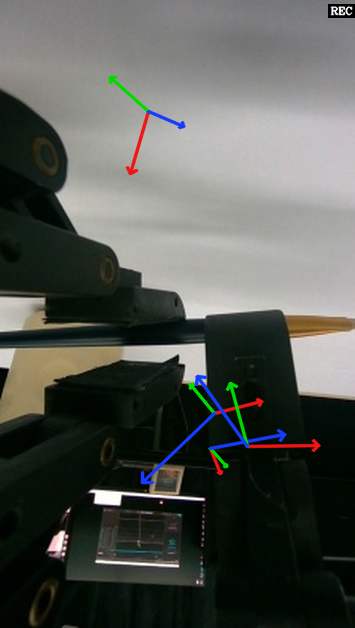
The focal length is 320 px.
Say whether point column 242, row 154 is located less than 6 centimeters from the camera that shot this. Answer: Nope
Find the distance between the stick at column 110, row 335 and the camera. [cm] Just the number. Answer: 9.3
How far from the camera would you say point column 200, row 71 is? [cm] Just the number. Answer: 10.4
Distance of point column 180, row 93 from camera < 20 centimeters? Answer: Yep
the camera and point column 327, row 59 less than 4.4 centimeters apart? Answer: Nope
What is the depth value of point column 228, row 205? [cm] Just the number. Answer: 15.5
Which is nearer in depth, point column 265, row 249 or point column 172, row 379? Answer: point column 172, row 379
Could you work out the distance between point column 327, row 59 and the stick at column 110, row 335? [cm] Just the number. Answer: 10.7
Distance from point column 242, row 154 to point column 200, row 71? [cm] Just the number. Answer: 3.5
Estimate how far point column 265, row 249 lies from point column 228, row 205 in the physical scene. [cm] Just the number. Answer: 4.1
